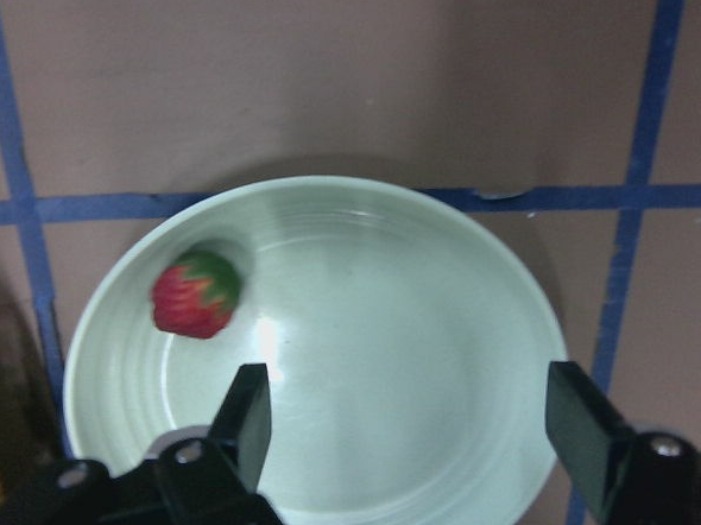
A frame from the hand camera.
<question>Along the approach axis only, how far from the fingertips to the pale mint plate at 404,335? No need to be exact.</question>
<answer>Still 7 cm.</answer>
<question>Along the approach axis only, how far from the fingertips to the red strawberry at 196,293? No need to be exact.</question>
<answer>Still 4 cm.</answer>
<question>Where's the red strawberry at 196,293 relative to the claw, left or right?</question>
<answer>Easy: left.</answer>
